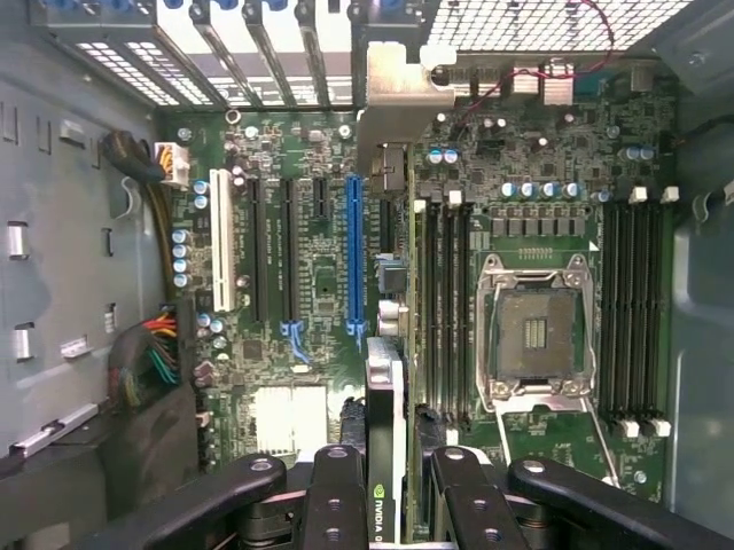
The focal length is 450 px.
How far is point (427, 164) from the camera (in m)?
0.285
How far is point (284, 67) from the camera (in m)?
0.218
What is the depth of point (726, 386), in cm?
25.3
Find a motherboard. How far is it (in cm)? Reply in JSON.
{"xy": [531, 218], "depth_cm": 28.7}
